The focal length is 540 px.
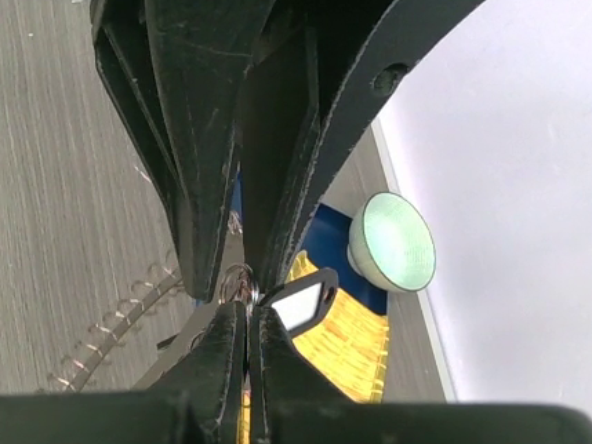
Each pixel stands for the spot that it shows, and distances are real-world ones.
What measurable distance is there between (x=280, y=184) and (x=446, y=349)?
0.585 meters

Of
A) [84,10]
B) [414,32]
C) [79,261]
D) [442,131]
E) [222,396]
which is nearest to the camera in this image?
[222,396]

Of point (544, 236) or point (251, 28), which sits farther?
point (544, 236)

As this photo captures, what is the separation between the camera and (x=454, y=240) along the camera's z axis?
2.197ft

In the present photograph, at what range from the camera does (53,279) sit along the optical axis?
1.374ft

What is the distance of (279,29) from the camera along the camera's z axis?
13.1cm

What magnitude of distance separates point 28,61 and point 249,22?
0.456m

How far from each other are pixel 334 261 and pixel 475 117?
0.779 feet

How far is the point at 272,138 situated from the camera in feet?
0.461

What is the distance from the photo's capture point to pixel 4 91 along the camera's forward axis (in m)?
0.450

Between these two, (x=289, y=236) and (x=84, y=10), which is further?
(x=84, y=10)

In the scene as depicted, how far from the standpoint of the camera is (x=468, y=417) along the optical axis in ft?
0.112

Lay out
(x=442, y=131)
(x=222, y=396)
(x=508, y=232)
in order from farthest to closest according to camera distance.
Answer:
1. (x=442, y=131)
2. (x=508, y=232)
3. (x=222, y=396)

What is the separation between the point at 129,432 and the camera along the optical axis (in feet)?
0.105

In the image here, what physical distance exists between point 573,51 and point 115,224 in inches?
18.72

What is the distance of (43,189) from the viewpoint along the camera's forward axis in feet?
1.443

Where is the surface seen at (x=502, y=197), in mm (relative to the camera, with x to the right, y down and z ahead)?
(230, -26, 620)

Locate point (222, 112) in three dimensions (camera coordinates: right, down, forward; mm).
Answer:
(-15, -22, 111)

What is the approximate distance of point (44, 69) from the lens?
479 millimetres

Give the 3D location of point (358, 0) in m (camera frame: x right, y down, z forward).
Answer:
(0.012, -0.043, 0.108)

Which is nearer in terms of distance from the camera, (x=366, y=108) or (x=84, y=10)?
(x=366, y=108)

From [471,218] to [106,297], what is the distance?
426 millimetres

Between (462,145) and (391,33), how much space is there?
0.583 metres
